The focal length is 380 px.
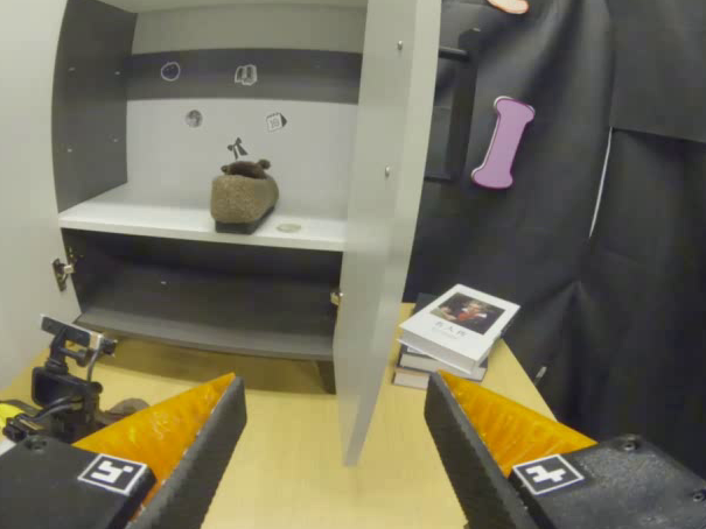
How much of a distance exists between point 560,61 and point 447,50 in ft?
3.10

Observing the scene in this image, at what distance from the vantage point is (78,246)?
517mm

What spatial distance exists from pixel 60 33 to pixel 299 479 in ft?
2.70

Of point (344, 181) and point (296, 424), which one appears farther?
point (344, 181)

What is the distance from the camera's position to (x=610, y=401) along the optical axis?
890 mm

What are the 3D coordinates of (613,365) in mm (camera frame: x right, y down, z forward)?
(809, 372, 905)

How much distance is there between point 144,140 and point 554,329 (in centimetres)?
139.3

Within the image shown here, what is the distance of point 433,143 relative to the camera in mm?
933

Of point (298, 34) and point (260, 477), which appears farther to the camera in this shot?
point (298, 34)

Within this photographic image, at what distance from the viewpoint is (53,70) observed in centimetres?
33.0

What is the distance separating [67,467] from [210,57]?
0.78 m

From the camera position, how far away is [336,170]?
0.73 metres

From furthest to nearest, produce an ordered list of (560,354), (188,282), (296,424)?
(560,354) → (188,282) → (296,424)

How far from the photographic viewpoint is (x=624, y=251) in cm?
87.3

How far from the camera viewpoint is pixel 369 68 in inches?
14.06

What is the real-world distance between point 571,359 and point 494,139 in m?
0.88

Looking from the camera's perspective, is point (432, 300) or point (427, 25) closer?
point (427, 25)

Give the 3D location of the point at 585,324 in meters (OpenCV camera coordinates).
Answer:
(0.768, 0.240, 1.044)

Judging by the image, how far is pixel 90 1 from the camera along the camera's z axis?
0.34m

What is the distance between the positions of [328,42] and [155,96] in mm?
376

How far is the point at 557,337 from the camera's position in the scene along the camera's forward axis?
1191mm

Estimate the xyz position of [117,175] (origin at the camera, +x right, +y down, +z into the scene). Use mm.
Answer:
(-483, -200, 632)

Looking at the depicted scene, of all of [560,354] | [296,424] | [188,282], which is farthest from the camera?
[560,354]
